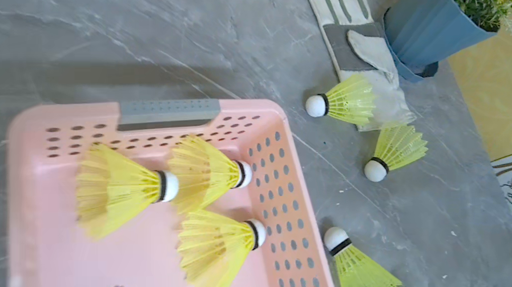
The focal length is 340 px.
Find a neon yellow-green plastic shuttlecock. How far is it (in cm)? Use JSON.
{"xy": [217, 239], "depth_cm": 28.7}
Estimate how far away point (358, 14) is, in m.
0.55
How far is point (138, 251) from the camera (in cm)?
28.3
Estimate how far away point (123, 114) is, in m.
0.24
